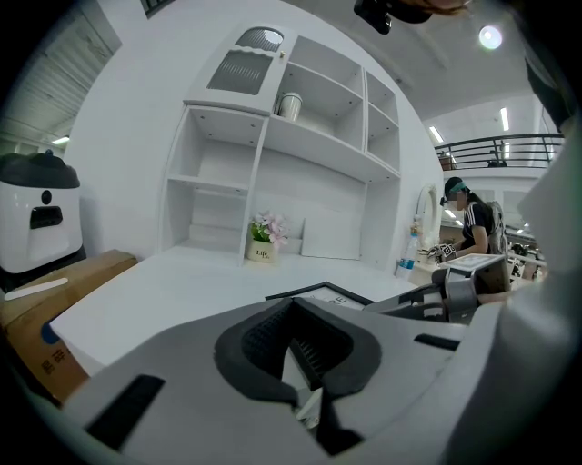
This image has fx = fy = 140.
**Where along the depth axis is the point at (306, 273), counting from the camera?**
Approximately 456 millimetres.

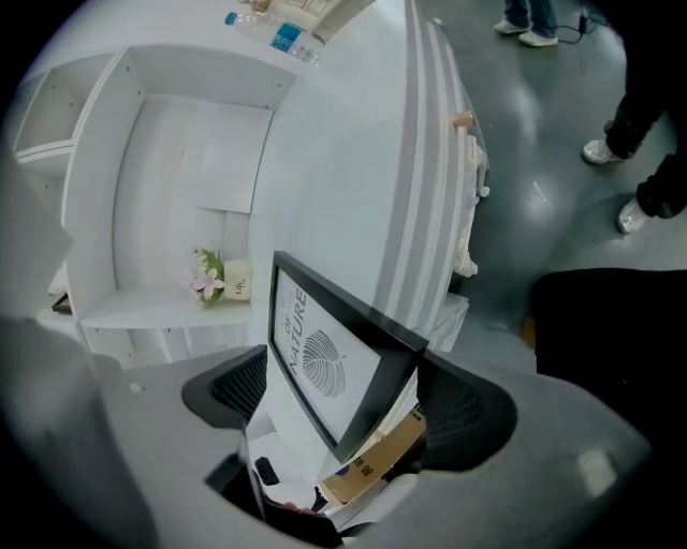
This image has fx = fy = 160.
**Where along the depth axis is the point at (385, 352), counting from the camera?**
Approximately 75 millimetres.

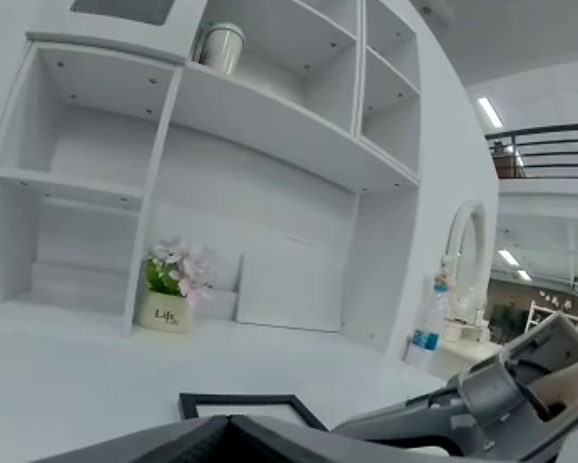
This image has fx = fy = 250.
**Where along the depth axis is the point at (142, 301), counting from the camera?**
Approximately 413 millimetres.

